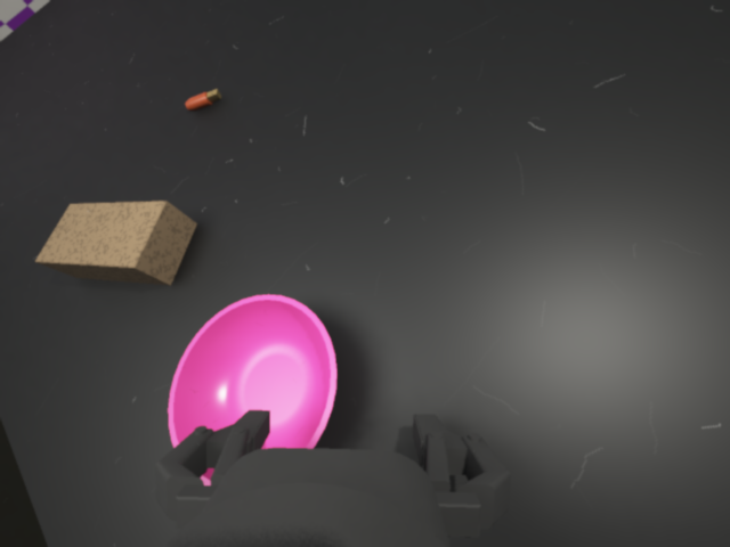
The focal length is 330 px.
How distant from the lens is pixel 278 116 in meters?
0.31

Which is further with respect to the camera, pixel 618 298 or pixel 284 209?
pixel 284 209

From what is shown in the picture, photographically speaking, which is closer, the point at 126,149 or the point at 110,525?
the point at 110,525

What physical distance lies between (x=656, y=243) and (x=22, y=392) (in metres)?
0.44

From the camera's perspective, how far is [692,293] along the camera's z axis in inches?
6.30

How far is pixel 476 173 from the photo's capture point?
0.22 metres

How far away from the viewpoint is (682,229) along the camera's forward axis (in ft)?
0.57

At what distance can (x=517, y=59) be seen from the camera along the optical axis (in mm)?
256

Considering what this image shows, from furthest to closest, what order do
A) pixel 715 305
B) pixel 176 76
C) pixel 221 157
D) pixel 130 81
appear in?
1. pixel 130 81
2. pixel 176 76
3. pixel 221 157
4. pixel 715 305

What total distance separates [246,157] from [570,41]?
27.5 centimetres

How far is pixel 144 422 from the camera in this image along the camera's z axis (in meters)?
0.21

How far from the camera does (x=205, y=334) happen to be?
19.6 centimetres

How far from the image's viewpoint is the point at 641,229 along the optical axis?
17.9 cm

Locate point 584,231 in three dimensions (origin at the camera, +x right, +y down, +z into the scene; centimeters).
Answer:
(12.4, -2.3, 18.7)

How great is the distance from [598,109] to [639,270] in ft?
0.38

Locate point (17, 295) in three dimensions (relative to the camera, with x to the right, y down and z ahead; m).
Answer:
(-0.323, 0.021, 0.308)

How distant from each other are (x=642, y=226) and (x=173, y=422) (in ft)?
0.90
